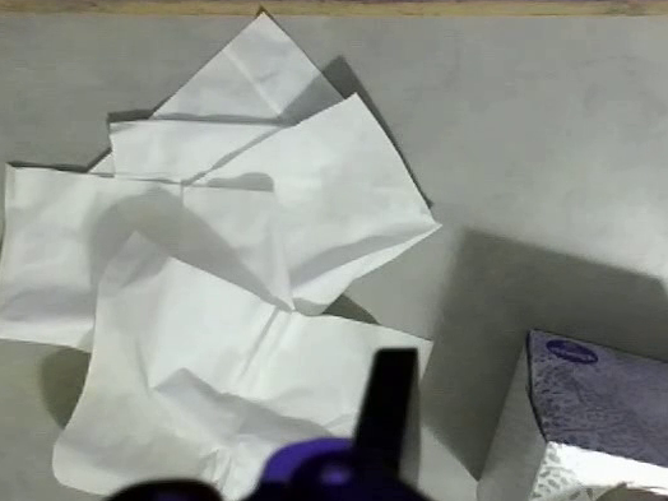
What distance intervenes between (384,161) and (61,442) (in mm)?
234

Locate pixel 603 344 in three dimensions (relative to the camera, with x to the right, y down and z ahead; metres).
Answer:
(0.158, 0.056, 0.534)

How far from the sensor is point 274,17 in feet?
1.645

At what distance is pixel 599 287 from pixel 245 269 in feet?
0.652

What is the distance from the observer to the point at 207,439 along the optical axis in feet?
1.641

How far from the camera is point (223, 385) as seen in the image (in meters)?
0.512

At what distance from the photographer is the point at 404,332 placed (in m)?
0.548

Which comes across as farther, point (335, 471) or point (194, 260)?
point (194, 260)

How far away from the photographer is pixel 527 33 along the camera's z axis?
48.5 cm

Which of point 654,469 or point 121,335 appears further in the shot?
point 121,335

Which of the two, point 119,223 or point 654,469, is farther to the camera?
point 119,223

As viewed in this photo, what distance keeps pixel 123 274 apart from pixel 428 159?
0.557 ft

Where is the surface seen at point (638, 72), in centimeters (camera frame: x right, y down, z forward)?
(16.1, -9.6, 48.3)

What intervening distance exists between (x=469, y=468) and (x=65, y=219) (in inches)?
10.77

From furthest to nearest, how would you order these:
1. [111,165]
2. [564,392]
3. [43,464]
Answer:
[43,464], [111,165], [564,392]

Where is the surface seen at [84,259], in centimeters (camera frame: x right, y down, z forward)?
(-13.4, 0.5, 55.0)

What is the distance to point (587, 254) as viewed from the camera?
20.46 inches

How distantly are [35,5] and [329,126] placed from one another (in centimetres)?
15.9

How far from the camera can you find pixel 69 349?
0.581m

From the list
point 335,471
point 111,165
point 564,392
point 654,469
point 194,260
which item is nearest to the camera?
point 335,471

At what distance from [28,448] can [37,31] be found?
0.251 meters

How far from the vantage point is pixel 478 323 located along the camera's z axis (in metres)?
0.542

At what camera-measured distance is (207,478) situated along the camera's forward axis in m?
0.502
